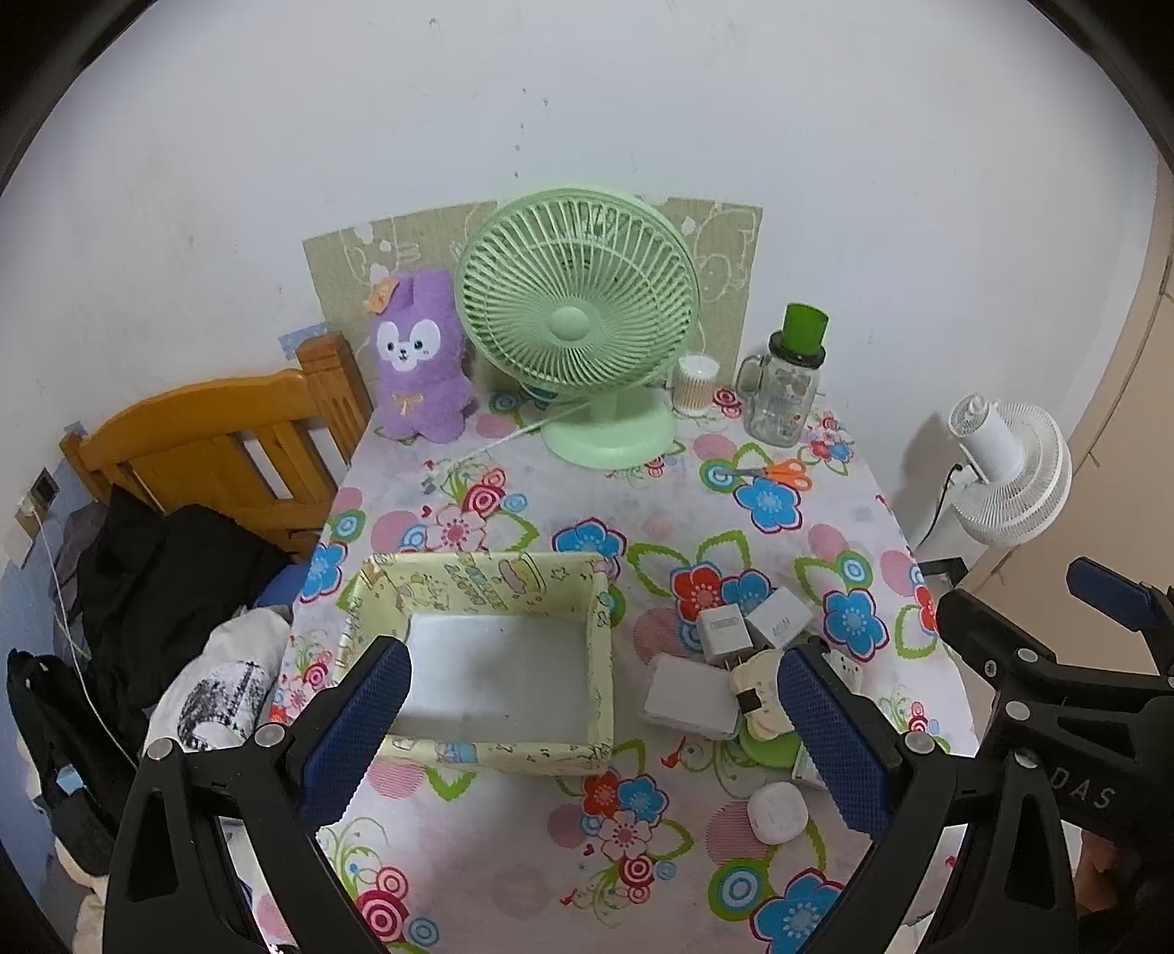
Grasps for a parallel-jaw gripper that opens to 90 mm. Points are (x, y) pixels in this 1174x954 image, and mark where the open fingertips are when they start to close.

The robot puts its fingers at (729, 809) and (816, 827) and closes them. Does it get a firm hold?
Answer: Yes

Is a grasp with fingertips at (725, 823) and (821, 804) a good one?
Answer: Yes

